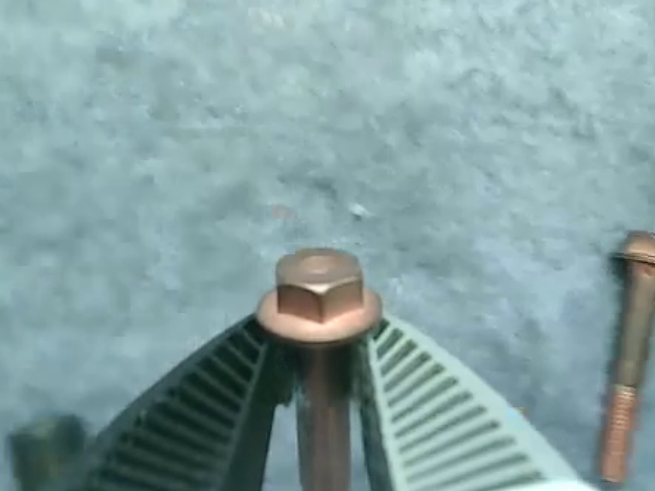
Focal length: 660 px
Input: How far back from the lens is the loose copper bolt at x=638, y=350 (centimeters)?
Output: Estimated at 19.5 cm.
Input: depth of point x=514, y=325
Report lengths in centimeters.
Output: I'd say 19.8 cm.
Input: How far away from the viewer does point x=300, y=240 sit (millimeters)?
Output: Looks like 191 mm.
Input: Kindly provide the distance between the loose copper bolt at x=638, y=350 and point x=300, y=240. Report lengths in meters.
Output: Best guess: 0.104 m.
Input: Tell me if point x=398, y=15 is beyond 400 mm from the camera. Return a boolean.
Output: false
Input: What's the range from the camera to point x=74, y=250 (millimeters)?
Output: 183 mm, roughly.
